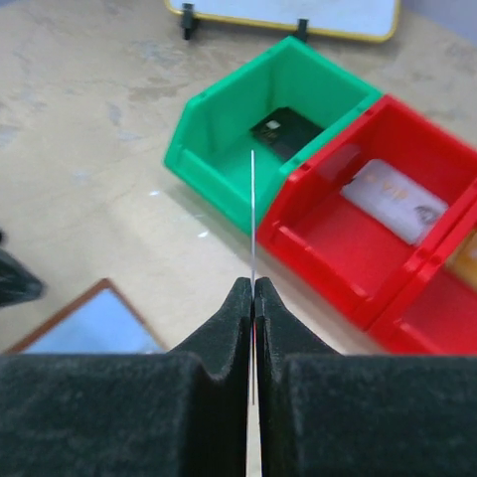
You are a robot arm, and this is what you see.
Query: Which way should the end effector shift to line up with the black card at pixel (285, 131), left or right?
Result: Right.
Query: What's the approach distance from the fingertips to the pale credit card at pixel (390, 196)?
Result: 198 mm.
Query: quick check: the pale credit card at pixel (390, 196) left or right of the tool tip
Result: Right.
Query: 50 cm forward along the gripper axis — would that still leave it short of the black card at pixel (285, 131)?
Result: No.
